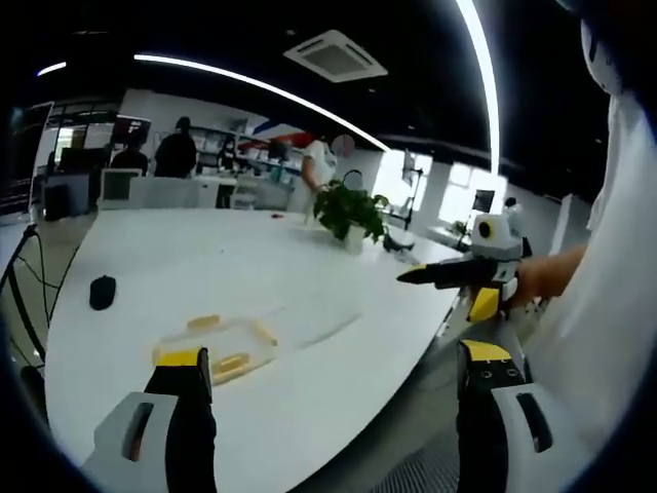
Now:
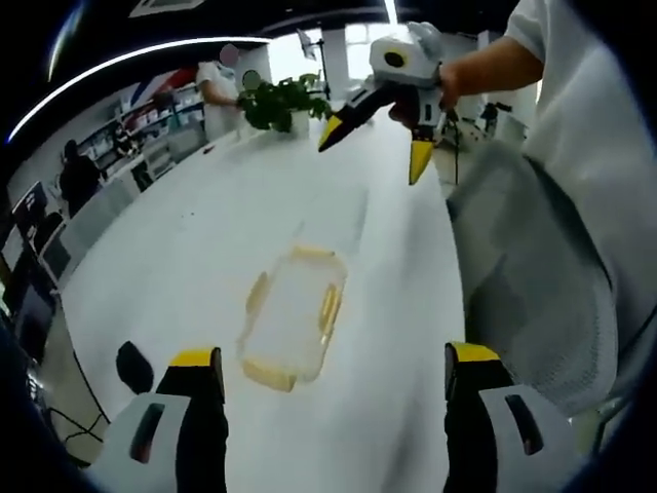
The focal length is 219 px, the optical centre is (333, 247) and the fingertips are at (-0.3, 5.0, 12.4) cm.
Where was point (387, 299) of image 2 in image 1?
[279, 397]
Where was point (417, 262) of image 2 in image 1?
[337, 392]
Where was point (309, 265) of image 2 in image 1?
[252, 336]
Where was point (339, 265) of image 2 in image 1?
[271, 352]
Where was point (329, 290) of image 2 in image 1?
[240, 355]
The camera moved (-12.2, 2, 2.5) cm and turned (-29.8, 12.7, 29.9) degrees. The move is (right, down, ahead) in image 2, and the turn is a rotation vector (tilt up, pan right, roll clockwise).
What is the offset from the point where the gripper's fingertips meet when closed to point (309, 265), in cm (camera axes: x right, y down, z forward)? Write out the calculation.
In image 1: (252, 336)
Lens distortion: large, but it mostly cancels out here
Corrected for the turn = (252, 336) rotated by (29.8, -12.7, -29.9) degrees = (233, 264)
Parallax in x = 233 - 309 = -76 px
Pixels from centre = 233 - 333 = -100 px
Depth = (focal length * move right - pixels from centre * move ahead) / parallax = (219 * (-12.2) - (-100) * 2.5) / (-76) = (-2671.8 - (-250)) / (-76) = -2421.8 / (-76) = 31.9 cm
Right of the camera = (x - centre x) * depth / focal length = (309 - 333) * 31.9 / 219 = -3.5 cm
Down from the camera = (y - centre y) * depth / focal length = (265 - 247) * 31.9 / 219 = 2.6 cm
From the fingertips = (right, down, depth) - fingertips = (-3.5, 2.6, 31.9) - (-0.3, 5.0, 12.4) = (-3.2, -2.4, 19.5) cm
Between the fingers? no
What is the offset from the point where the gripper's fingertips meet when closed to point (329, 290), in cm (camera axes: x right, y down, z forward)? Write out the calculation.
In image 1: (240, 355)
Lens distortion: large, but it mostly cancels out here
Corrected for the turn = (240, 355) rotated by (29.8, -12.7, -29.9) degrees = (235, 282)
Parallax in x = 235 - 329 = -94 px
Pixels from centre = 235 - 333 = -98 px
Depth = (focal length * move right - pixels from centre * move ahead) / parallax = (219 * (-12.2) - (-98) * 2.5) / (-94) = (-2671.8 - (-245)) / (-94) = -2426.8 / (-94) = 25.8 cm
Right of the camera = (x - centre x) * depth / focal length = (329 - 333) * 25.8 / 219 = -0.5 cm
Down from the camera = (y - centre y) * depth / focal length = (290 - 247) * 25.8 / 219 = 5.1 cm
From the fingertips = (right, down, depth) - fingertips = (-0.5, 5.1, 25.8) - (-0.3, 5.0, 12.4) = (-0.2, 0.1, 13.4) cm
Between the fingers? no
